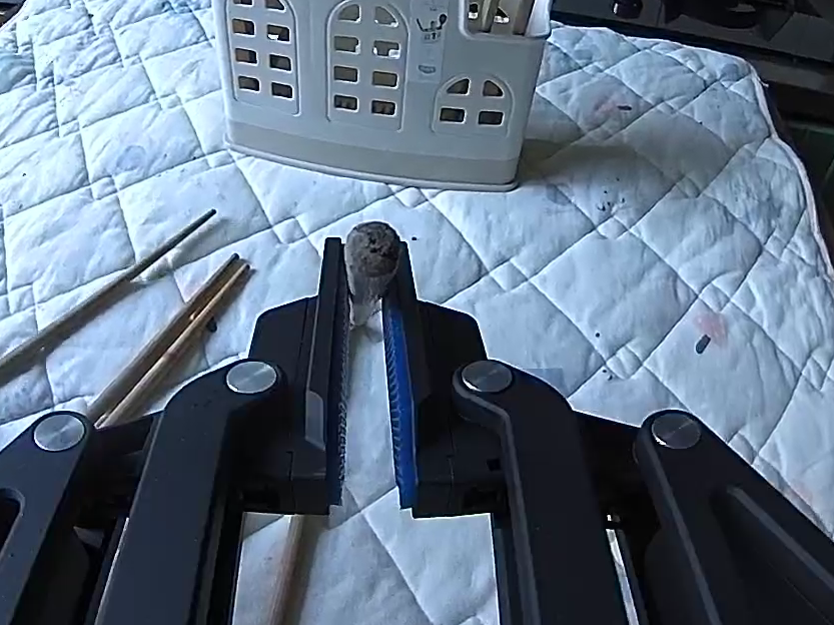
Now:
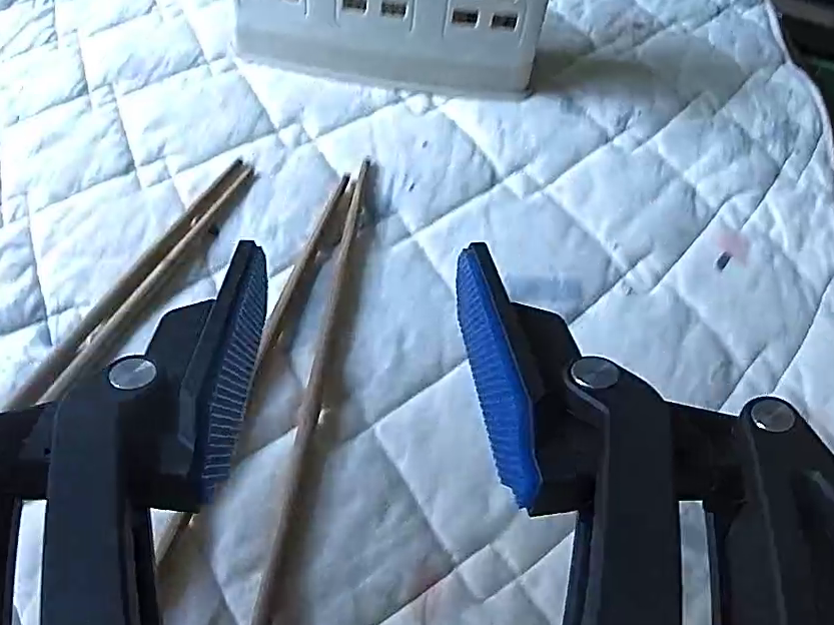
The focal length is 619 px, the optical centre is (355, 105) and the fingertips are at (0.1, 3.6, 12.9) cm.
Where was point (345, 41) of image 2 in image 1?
[337, 137]
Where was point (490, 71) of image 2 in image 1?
[477, 165]
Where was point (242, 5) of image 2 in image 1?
[237, 102]
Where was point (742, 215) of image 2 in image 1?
[723, 297]
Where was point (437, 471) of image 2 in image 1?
[422, 550]
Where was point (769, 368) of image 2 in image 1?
[746, 444]
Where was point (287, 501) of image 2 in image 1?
[284, 578]
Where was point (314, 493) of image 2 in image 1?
[308, 572]
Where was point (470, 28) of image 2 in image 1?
[457, 125]
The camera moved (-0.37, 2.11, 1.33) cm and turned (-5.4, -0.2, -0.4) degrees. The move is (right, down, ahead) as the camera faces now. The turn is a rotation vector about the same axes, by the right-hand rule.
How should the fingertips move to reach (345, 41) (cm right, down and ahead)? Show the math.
Same point in image 1: (337, 137)
Lens distortion: small
Without the rotation = (337, 137) rotated by (5.4, 0.2, 0.4) degrees = (339, 78)
Disparity in y = 78 - 41 = 37 px
Pixels from centre = 78 - 105 = -27 px
Depth = (focal length · move down - pixels from centre · move ahead) / disparity = (619 · 2.11 - (-27) · 1.33) / 37 = (1306.09 - (-35.91)) / 37 = 1342 / 37 = 36.3 cm
Right of the camera = (x - centre x) · depth / focal length = (345 - 355) · 36.3 / 619 = -0.6 cm
Down from the camera = (y - centre y) · depth / focal length = (41 - 105) · 36.3 / 619 = -3.8 cm
From the fingertips = (right, down, depth) - fingertips = (-0.6, -3.8, 36.3) - (0.1, 3.6, 12.9) = (-0.7, -7.4, 23.4) cm
If I closed now, would that point be between the fingertips? no
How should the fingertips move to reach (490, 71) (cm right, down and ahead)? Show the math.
Same point in image 1: (477, 165)
Lens distortion: small
Without the rotation = (477, 165) rotated by (5.4, 0.2, 0.4) degrees = (478, 107)
Disparity in y = 107 - 71 = 36 px
Pixels from centre = 107 - 105 = 2 px
Depth = (focal length · move down - pixels from centre · move ahead) / disparity = (619 · 2.11 - 2 · 1.33) / 36 = (1306.09 - 2.66) / 36 = 1303.43 / 36 = 36.2 cm
Right of the camera = (x - centre x) · depth / focal length = (490 - 355) · 36.2 / 619 = 7.9 cm
Down from the camera = (y - centre y) · depth / focal length = (71 - 105) · 36.2 / 619 = -2.0 cm
From the fingertips = (right, down, depth) - fingertips = (7.9, -2.0, 36.2) - (0.1, 3.6, 12.9) = (7.8, -5.6, 23.3) cm
If I closed now, would that point be between the fingertips? no
